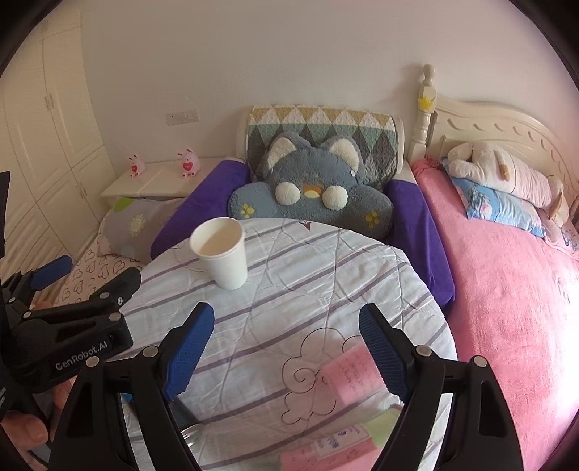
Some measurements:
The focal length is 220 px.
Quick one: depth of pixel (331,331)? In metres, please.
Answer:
0.278
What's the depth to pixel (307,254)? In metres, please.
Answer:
0.371
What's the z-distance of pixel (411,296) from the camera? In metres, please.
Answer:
0.300
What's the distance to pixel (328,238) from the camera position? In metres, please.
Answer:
0.395
